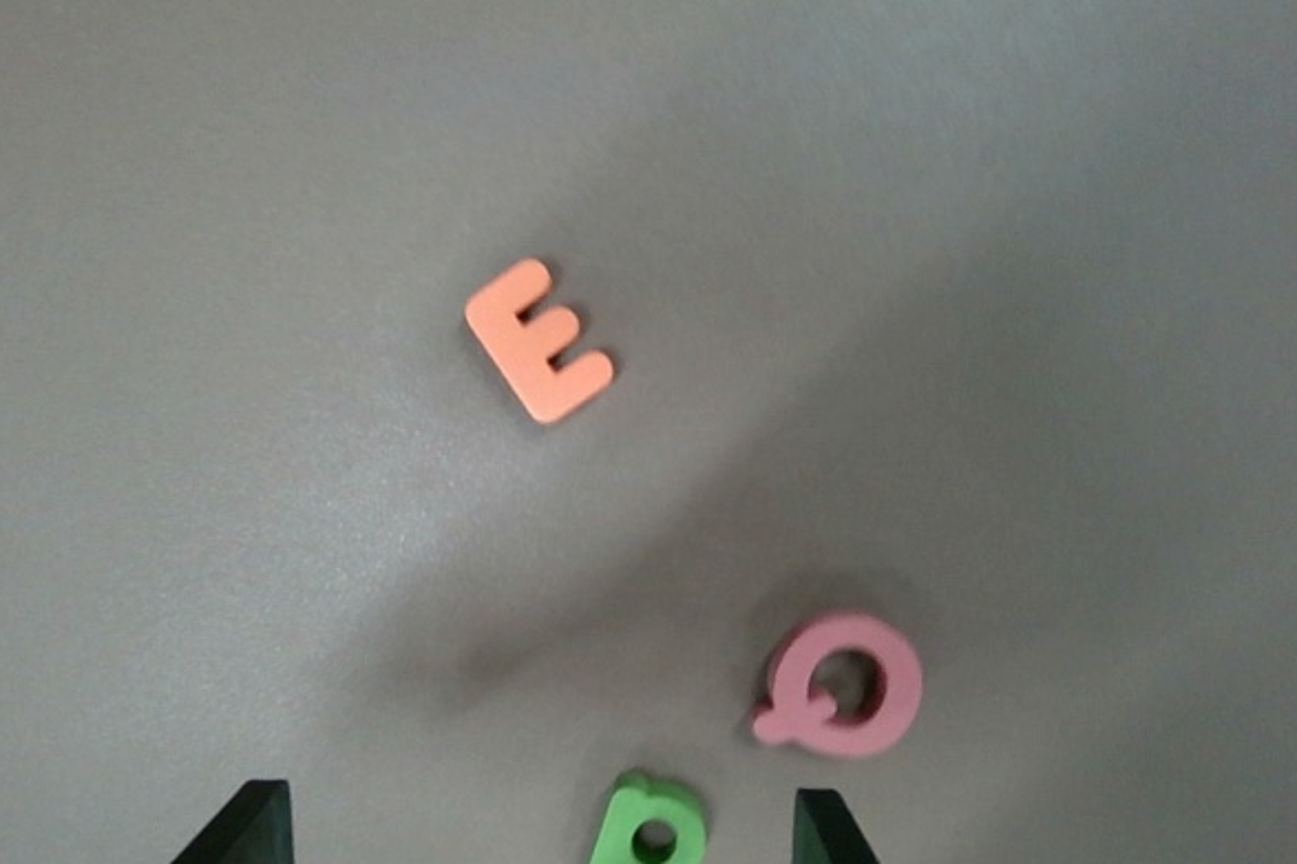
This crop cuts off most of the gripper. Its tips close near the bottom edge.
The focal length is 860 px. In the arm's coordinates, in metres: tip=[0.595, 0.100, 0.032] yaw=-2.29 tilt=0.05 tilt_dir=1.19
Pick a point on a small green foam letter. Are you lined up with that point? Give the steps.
Small green foam letter: pixel (626, 860)
Going straight down, the gripper lands at: (560, 756)
Error right in the picture: about 0.016 m
Error up in the picture: about -0.022 m
Picture right, in the arm's axes = (cos(yaw), sin(yaw)) = (cos(-2.29), sin(-2.29)) = (-0.659, -0.752)
Picture up, in the arm's axes = (-sin(yaw), cos(yaw)) = (0.752, -0.659)
Move = error right * picture right + error up * picture up = 0.016 * (-0.659, -0.752) + (-0.022) * (0.752, -0.659) = (-0.027, 0.002) m
Target = tip + move = (0.595, 0.100) + (-0.027, 0.002) = (0.568, 0.102) m
Length of the move = sqrt((-0.027)^2 + 0.002^2) = 0.027 m
Lined up (within 0.02 m)? 0.027 >= 0.02, so no
